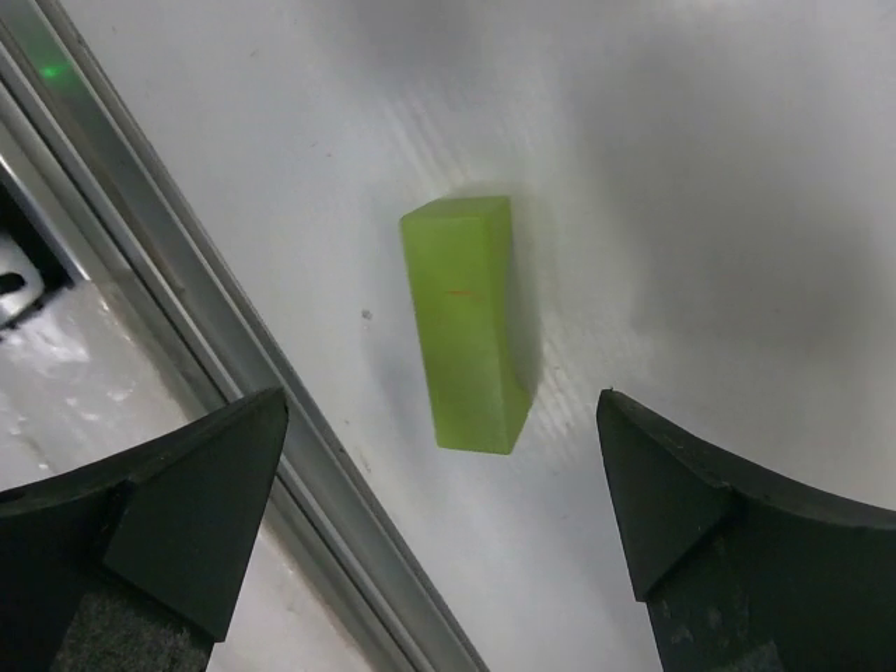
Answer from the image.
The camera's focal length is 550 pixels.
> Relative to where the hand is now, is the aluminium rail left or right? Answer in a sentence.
Relative to my fingers, the aluminium rail is on my left.
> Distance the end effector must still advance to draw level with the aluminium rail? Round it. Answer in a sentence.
Counting only the direction the gripper points, the aluminium rail is ahead of the jaw tips by 0.07 m.
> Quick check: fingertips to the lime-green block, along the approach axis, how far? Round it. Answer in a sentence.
The along-axis distance from the fingertips to the lime-green block works out to 0.02 m.
